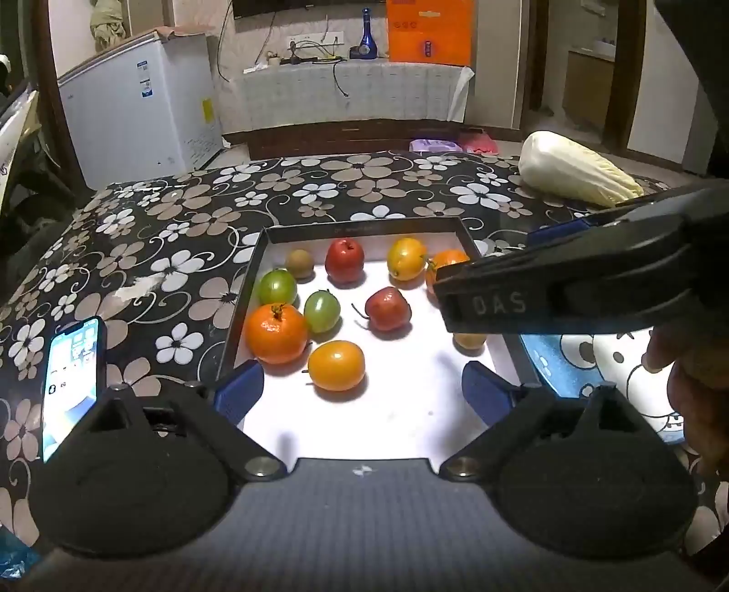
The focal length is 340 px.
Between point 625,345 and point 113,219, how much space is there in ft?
2.16

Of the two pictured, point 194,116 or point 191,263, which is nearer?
point 191,263

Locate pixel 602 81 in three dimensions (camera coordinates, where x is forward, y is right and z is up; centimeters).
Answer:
(202.4, 208.8, 179.7)

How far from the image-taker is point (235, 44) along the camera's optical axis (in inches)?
63.51

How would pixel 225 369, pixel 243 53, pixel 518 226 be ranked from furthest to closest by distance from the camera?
pixel 243 53
pixel 518 226
pixel 225 369

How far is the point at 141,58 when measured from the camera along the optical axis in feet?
3.62

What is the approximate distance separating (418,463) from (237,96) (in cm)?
190.4

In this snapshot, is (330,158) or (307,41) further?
(307,41)

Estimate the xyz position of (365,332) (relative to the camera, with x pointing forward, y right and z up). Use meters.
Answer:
(0.248, 0.001, -0.033)

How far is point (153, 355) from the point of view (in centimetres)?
23.5

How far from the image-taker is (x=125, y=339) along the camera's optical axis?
0.812 feet

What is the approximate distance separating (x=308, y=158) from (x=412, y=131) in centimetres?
131.5

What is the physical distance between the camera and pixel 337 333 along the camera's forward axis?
0.812 feet

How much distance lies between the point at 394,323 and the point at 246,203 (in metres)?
0.29

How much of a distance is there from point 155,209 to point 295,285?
1.066 feet

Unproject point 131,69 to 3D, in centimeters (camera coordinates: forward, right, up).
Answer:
(113.0, -115.8, 108.0)

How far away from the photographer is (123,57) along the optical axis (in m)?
1.07

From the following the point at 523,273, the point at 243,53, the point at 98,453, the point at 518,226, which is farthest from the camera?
the point at 243,53

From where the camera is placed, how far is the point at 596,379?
19.7 centimetres

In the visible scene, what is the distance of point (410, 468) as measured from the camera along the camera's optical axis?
5.8 cm

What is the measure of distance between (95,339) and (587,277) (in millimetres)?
339

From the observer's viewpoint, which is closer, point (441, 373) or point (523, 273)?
point (523, 273)

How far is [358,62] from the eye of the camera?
147.4 centimetres
